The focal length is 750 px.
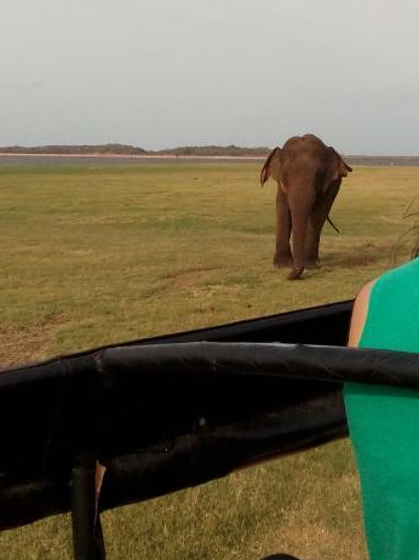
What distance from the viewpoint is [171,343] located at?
99 centimetres

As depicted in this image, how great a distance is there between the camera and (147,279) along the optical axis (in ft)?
34.1

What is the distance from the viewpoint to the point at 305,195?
12.2 meters

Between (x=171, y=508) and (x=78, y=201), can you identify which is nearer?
(x=171, y=508)

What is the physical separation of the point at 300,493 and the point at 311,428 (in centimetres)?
152

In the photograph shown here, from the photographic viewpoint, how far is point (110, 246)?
12.2 m

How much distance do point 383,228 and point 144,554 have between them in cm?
1731

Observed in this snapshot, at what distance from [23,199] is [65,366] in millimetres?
18926

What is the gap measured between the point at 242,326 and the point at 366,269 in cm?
1114

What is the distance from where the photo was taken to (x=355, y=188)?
114 feet

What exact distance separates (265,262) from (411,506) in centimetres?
1188

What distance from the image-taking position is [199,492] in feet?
9.80

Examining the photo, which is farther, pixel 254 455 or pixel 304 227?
pixel 304 227

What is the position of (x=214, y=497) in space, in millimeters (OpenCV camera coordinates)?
(25, 813, 2944)

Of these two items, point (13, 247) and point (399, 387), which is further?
point (13, 247)

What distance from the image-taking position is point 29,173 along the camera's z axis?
1633 inches

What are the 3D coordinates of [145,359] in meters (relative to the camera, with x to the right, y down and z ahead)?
(-0.08, 0.10, 1.02)

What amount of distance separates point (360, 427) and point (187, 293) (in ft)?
26.2

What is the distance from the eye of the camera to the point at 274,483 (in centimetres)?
313

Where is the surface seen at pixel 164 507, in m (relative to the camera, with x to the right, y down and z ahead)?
(-0.16, 0.82, 2.85)

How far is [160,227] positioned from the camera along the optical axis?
15356 millimetres

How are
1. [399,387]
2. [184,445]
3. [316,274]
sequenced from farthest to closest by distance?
[316,274]
[184,445]
[399,387]

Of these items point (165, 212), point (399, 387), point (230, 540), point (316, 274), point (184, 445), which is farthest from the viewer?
point (165, 212)
